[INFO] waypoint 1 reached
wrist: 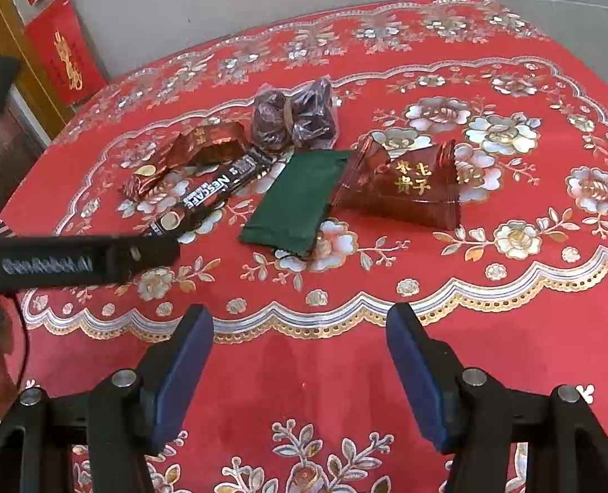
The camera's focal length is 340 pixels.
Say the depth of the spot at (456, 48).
12.9 inches
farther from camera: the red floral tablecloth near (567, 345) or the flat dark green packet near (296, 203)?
the flat dark green packet
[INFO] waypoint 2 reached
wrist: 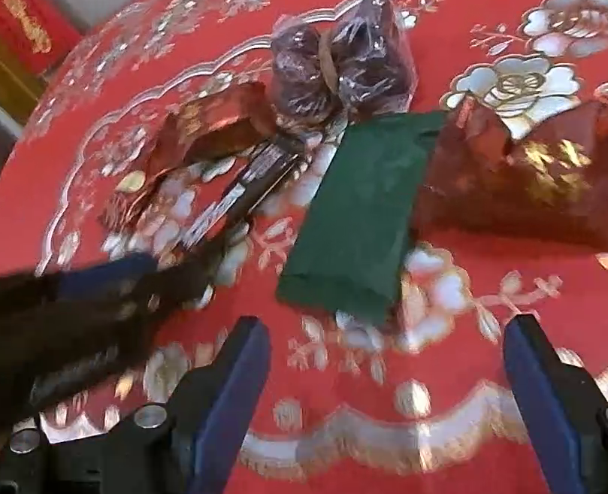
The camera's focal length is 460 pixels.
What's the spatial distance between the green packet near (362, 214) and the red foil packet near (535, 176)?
2.8 inches
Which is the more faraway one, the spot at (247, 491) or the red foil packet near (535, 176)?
the spot at (247, 491)
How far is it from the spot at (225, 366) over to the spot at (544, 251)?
4.3 inches
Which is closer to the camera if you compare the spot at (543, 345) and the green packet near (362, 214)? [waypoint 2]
the spot at (543, 345)
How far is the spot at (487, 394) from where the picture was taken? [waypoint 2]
5.2 inches
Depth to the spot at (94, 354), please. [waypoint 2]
5.0 inches
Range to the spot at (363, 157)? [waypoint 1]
7.9 inches
